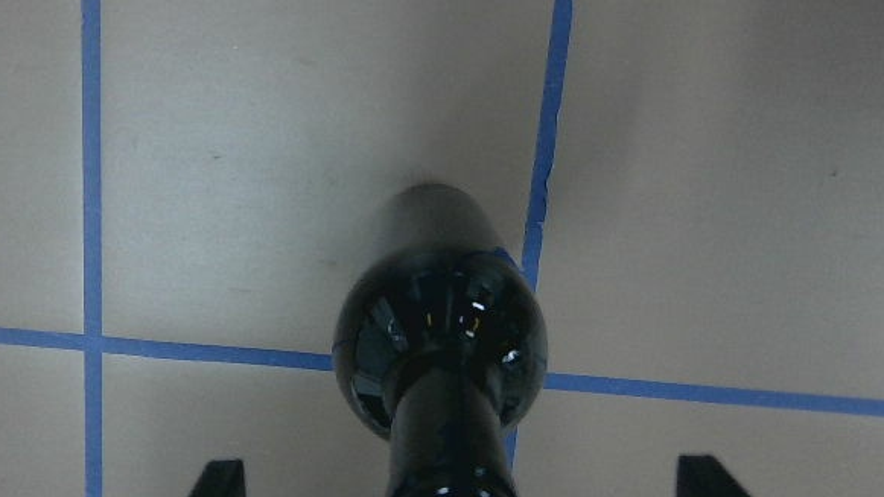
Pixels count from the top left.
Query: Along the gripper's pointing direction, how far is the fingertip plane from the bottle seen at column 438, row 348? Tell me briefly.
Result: 4.8 cm along the approach axis.
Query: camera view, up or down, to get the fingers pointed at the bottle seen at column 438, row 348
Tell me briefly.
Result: Direction: up.
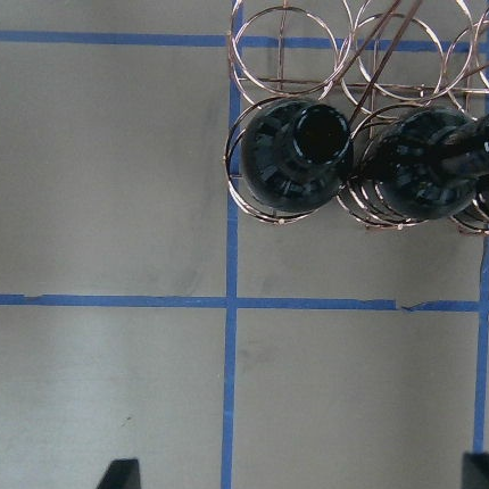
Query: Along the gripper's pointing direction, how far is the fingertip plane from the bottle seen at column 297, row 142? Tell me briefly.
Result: 8.6 cm along the approach axis.
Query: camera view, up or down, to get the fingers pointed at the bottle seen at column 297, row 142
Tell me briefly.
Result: Direction: up.
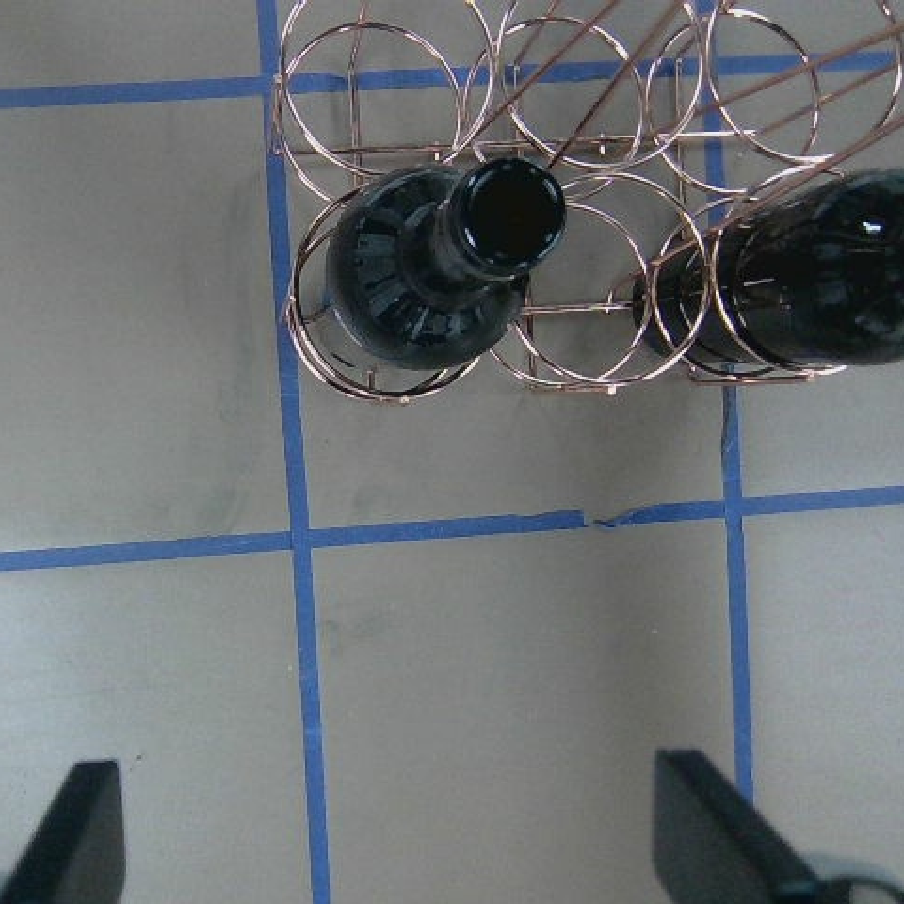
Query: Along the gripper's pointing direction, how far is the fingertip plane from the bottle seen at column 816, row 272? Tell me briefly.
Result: 15.5 cm along the approach axis.
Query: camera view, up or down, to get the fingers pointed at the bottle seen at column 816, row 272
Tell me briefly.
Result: Direction: up.
